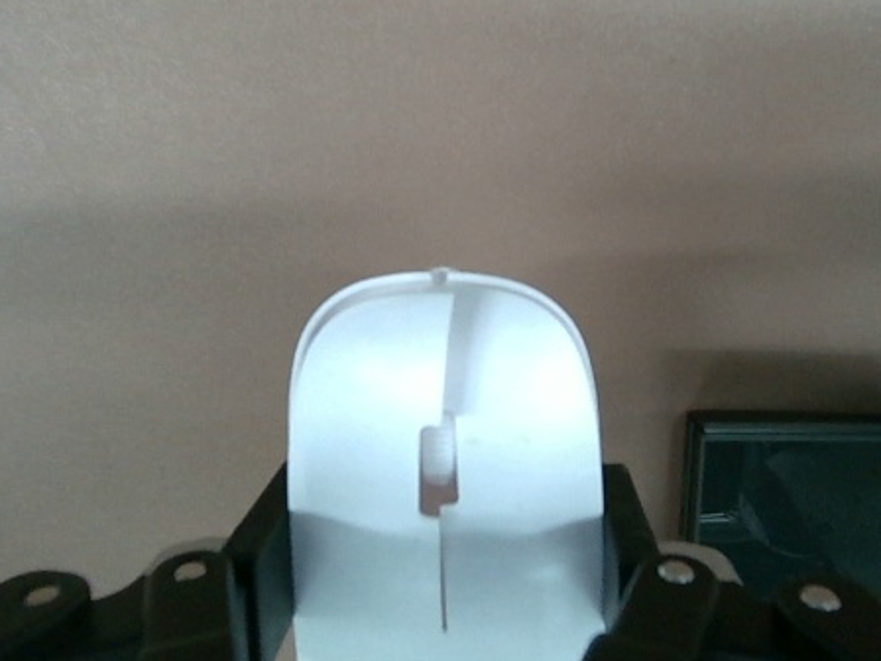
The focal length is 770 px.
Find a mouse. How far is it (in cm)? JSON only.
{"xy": [445, 496], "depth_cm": 13.1}
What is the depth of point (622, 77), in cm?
22.6
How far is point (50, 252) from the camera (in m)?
0.228
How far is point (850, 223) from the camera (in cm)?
23.4
